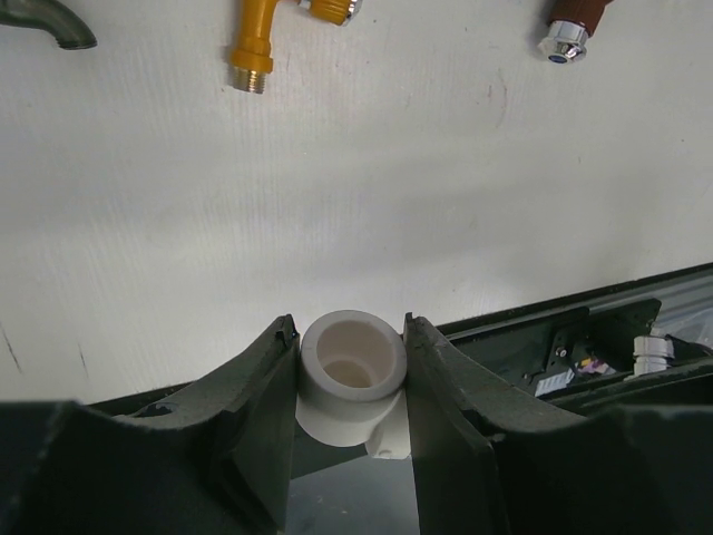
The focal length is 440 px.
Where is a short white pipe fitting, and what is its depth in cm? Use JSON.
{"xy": [352, 368], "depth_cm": 14.2}
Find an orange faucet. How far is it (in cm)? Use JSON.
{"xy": [251, 60], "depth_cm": 26.6}
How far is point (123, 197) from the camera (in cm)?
29.4
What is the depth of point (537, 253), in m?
0.484
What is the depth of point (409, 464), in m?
0.565
